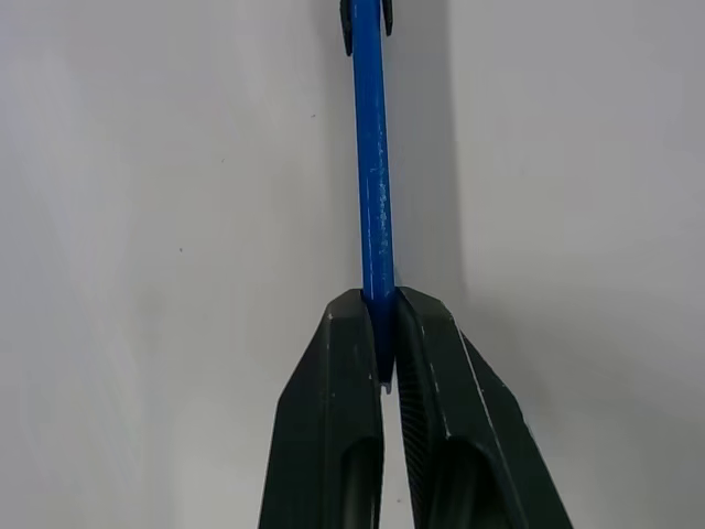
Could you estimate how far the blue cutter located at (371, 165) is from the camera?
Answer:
93 mm.
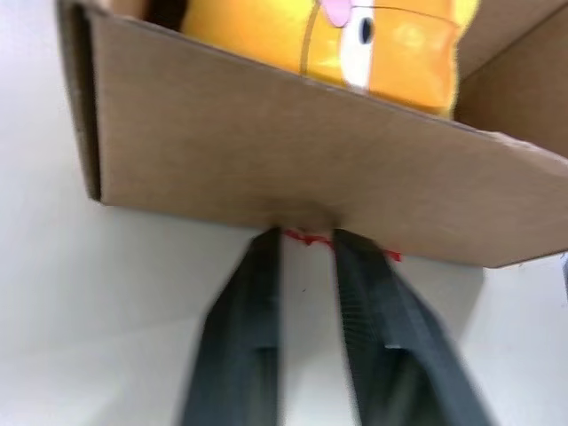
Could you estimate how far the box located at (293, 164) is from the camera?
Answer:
71 mm.
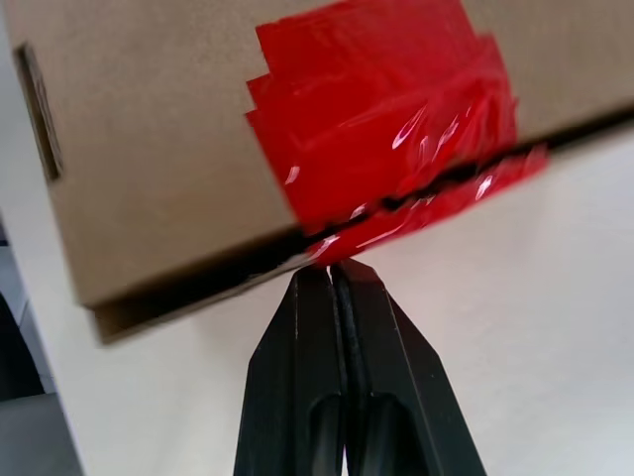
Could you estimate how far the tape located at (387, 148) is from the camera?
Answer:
79 mm.
